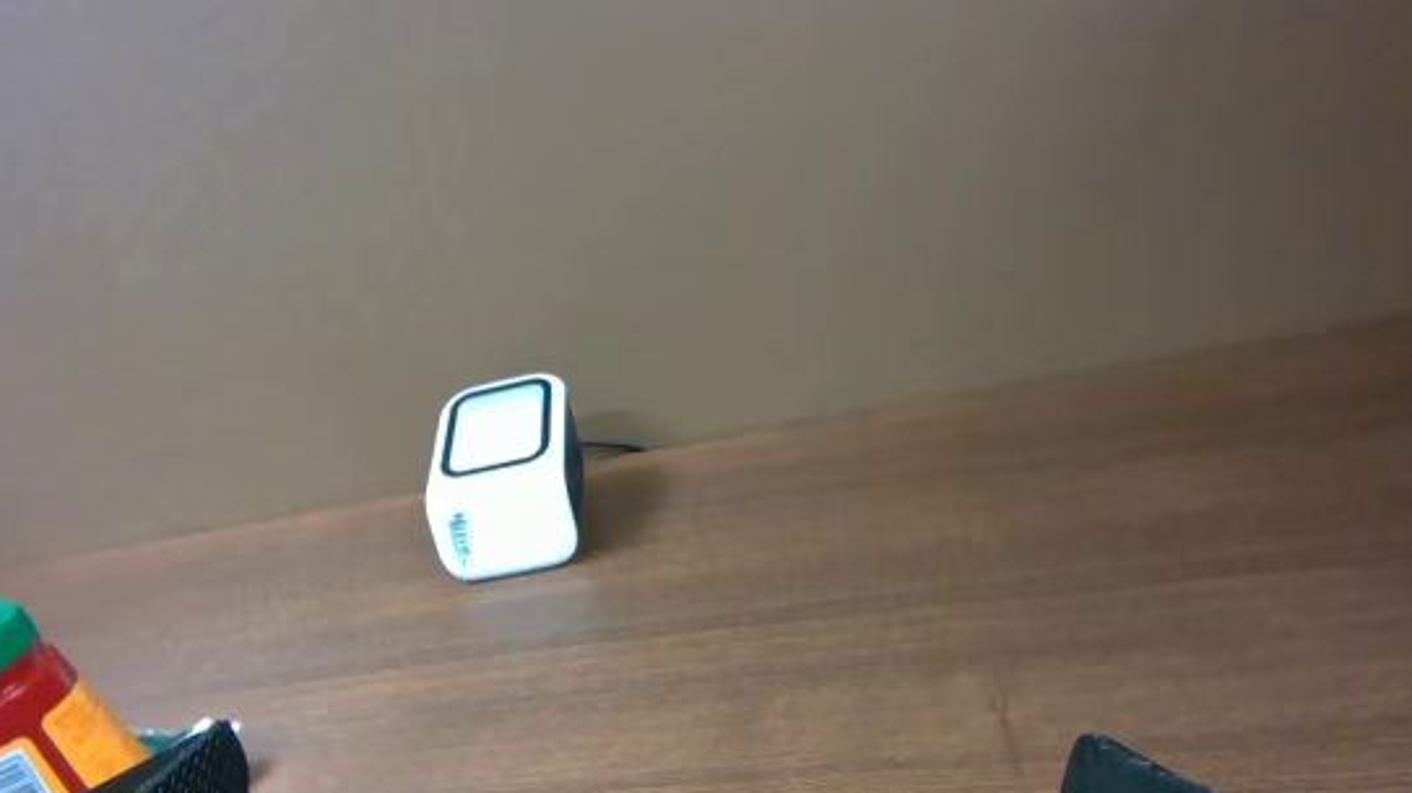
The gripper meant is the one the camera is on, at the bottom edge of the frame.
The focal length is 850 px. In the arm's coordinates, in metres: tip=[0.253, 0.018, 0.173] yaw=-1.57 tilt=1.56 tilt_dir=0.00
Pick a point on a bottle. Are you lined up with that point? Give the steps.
Bottle: pixel (22, 739)
Where the gripper would land if lowered vertically: below the picture
Error right in the picture ≈ -0.222 m
Error up in the picture ≈ 0.130 m
Picture right, in the arm's axes = (cos(yaw), sin(yaw)) = (cos(-1.57), sin(-1.57)) = (0.001, -1.000)
Picture up, in the arm's axes = (-sin(yaw), cos(yaw)) = (1.000, 0.001)
Move = error right × picture right + error up × picture up = -0.222 × (0.001, -1.000) + 0.130 × (1.000, 0.001) = (0.130, 0.222) m
Target = tip + move = (0.253, 0.018) + (0.130, 0.222) = (0.383, 0.240) m
Distance to move = √(0.130² + 0.222²) = 0.257 m
Lined up (within 0.02 m)? 0.257 ≥ 0.02, so no
